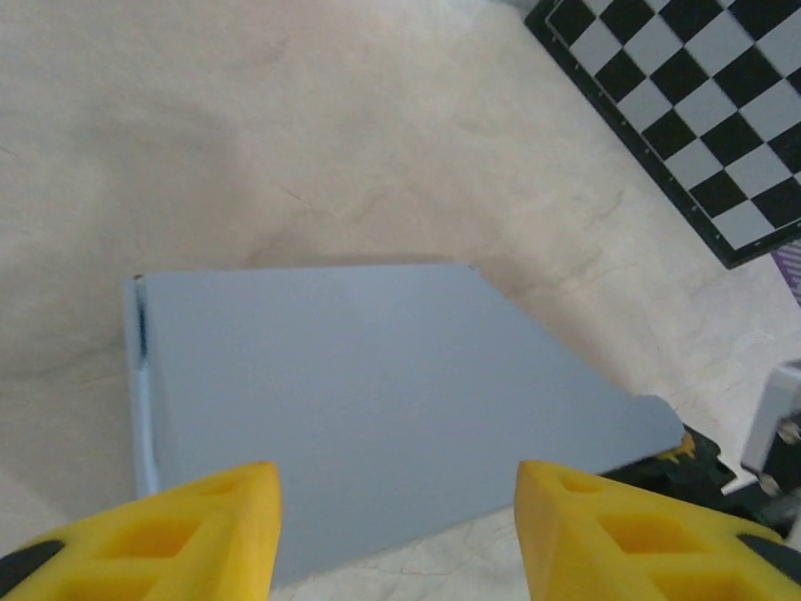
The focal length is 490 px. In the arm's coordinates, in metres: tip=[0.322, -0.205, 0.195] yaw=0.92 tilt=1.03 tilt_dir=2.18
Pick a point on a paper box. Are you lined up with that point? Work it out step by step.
Paper box: at (374, 400)
Going straight down, the gripper lands at: (304, 515)
Offset right in the image ≈ 0.032 m
Offset up in the image ≈ 0.045 m
Image right, in the arm's axes = (cos(yaw), sin(yaw)) = (cos(0.92), sin(0.92)) = (0.606, 0.796)
Image up, in the arm's axes = (-sin(yaw), cos(yaw)) = (-0.796, 0.606)
Move = offset right × image right + offset up × image up = 0.032 × (0.606, 0.796) + 0.045 × (-0.796, 0.606) = (-0.016, 0.053) m
Goal = tip + move = (0.322, -0.205) + (-0.016, 0.053) = (0.306, -0.152) m
Length of the move = √((-0.016)² + 0.053²) = 0.055 m
Lined up (within 0.02 m)? 0.055 ≥ 0.02, so no
